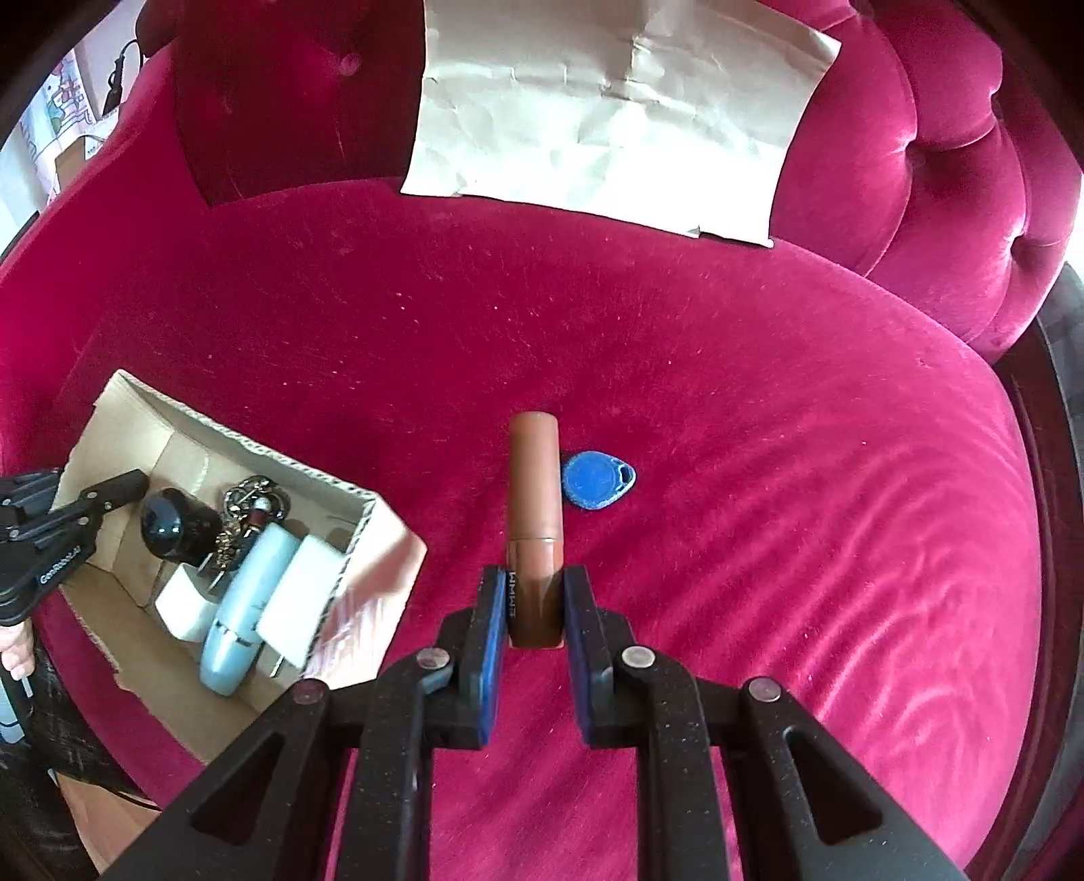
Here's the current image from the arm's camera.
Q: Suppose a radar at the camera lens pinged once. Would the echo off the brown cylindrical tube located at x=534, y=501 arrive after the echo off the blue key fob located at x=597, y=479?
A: No.
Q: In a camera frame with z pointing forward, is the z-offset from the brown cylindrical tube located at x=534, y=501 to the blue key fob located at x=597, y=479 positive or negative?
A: Positive.
